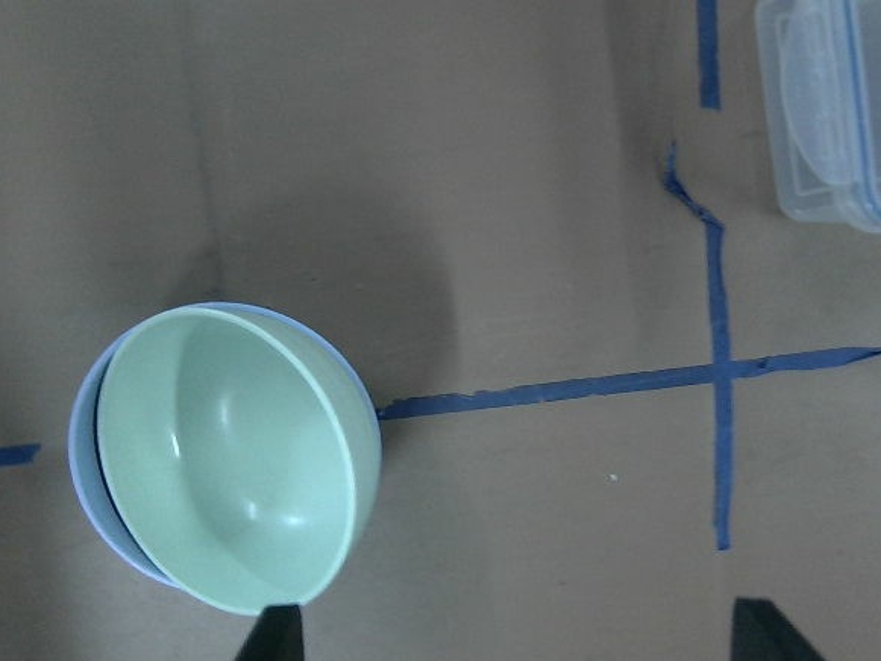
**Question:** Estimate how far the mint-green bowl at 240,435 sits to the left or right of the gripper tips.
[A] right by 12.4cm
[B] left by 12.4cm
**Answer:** [B]

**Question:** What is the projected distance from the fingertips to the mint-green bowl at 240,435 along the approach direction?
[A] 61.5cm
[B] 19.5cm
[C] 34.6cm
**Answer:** [B]

